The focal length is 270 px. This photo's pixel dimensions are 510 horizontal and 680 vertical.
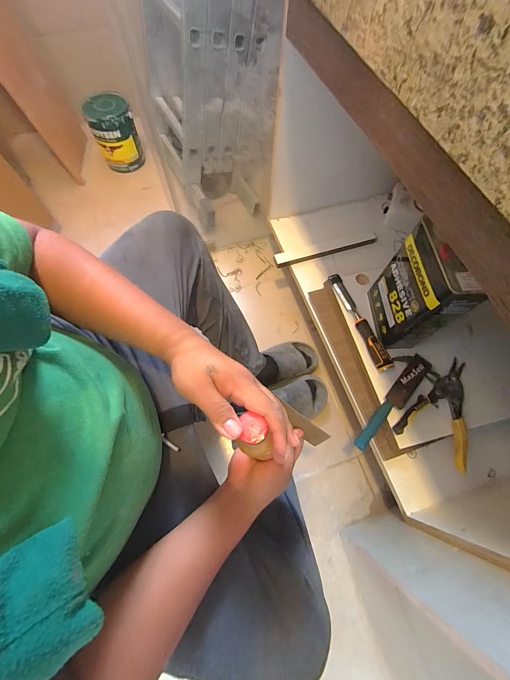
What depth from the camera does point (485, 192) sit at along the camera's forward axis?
0.22 meters

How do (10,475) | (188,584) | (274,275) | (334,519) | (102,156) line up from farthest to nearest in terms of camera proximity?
(102,156) > (274,275) > (334,519) > (188,584) > (10,475)

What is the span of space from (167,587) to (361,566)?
48.3 centimetres

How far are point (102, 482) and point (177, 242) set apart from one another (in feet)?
1.33

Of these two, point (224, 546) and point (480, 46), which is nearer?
point (480, 46)

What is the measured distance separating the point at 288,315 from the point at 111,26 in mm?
1238

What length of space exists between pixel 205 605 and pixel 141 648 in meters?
0.10

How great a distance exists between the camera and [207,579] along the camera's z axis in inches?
12.19

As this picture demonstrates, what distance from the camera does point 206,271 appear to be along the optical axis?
577mm

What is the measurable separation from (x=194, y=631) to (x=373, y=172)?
3.203 ft

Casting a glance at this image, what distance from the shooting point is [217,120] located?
2.844 ft

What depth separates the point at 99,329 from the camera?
32.2 cm

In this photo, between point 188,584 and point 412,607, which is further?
point 412,607

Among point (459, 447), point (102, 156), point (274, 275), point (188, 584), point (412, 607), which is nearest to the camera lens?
point (188, 584)

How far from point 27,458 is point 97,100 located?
137.5cm

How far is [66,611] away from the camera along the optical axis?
15.7 centimetres

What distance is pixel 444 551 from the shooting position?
0.44 meters

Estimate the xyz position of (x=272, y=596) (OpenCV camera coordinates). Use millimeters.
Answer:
(23, 333, 350)

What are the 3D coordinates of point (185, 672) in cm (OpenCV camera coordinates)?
(-8.3, 40.1, 32.4)

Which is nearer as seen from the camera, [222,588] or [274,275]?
[222,588]

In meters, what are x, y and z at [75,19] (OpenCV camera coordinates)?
(-0.653, -1.165, 0.979)

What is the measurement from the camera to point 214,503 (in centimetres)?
36.4

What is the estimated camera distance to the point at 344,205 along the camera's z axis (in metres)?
0.90
